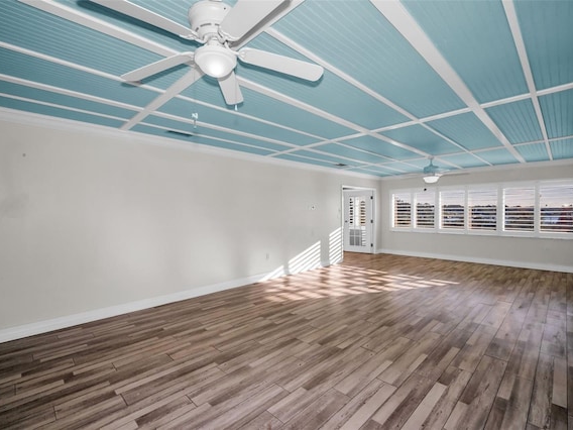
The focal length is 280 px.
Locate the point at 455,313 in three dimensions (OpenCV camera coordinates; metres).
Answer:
(2.38, 1.39, 3.99)

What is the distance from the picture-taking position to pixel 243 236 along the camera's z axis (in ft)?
18.0

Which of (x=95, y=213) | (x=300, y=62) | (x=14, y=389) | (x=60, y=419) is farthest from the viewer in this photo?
(x=95, y=213)

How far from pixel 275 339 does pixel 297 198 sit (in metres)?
3.90

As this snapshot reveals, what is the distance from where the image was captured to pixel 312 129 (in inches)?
152

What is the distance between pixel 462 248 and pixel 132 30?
28.7 feet

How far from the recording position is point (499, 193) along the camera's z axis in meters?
7.26

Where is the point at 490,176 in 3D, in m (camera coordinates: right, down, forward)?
(5.30, -1.01, 7.37)

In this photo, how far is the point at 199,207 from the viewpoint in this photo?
4811 mm

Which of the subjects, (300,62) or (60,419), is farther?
(60,419)

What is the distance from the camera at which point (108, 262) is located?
3825 mm

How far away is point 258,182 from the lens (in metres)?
5.76

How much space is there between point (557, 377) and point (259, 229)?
455cm

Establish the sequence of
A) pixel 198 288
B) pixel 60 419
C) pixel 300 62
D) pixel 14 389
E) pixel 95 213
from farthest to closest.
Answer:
pixel 198 288 → pixel 95 213 → pixel 14 389 → pixel 60 419 → pixel 300 62

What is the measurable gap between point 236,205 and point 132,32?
12.1 ft

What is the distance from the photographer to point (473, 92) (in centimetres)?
273

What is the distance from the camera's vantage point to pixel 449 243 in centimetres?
809

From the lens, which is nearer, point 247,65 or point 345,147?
point 247,65

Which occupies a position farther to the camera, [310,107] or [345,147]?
[345,147]

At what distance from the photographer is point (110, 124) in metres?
3.66

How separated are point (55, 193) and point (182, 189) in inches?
65.0

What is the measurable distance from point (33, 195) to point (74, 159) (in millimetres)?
624

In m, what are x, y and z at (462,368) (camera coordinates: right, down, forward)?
(1.63, 1.43, 2.62)
